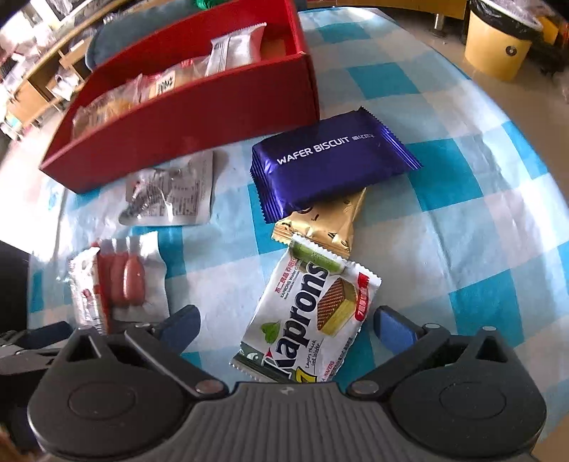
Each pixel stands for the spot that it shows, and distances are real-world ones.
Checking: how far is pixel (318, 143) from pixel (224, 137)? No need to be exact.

8 centimeters

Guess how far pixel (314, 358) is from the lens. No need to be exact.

13 centimeters

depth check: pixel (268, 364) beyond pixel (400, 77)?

no

